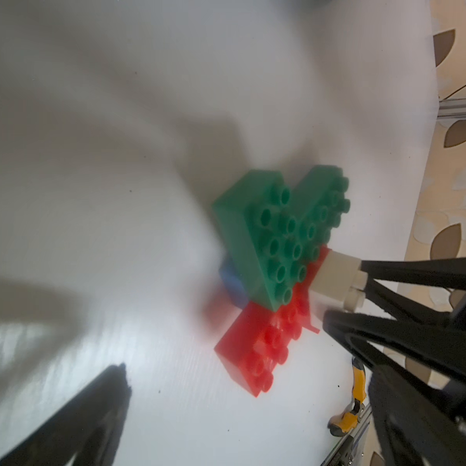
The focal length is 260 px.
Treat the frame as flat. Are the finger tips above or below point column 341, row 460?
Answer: above
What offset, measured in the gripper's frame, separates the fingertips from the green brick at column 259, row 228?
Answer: 5 millimeters right; 34 millimeters up; 47 millimeters forward
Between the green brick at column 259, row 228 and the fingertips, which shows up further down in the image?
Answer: the fingertips
